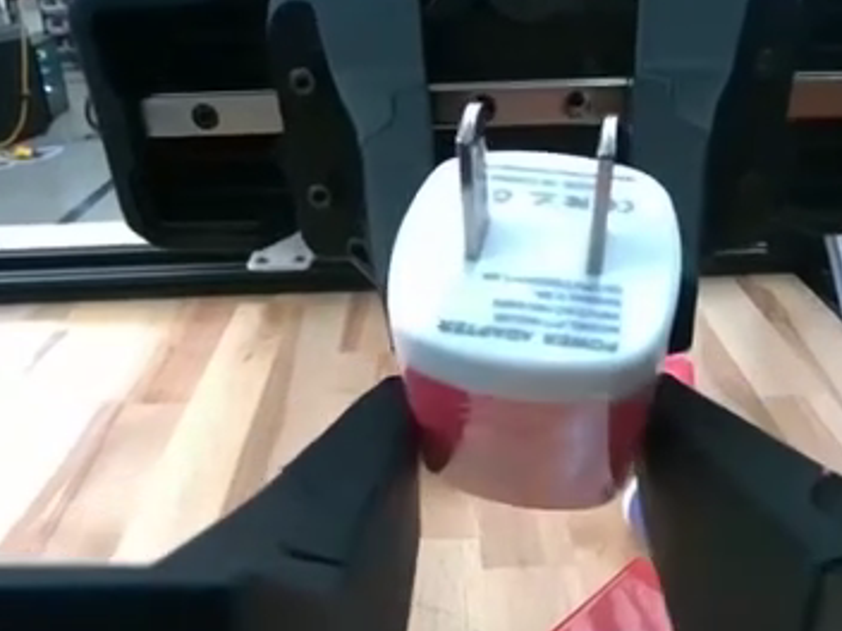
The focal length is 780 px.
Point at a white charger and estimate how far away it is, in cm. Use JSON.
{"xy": [537, 252], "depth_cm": 8.3}
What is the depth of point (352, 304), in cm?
60.6
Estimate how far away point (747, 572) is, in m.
0.071
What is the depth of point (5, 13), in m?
4.729
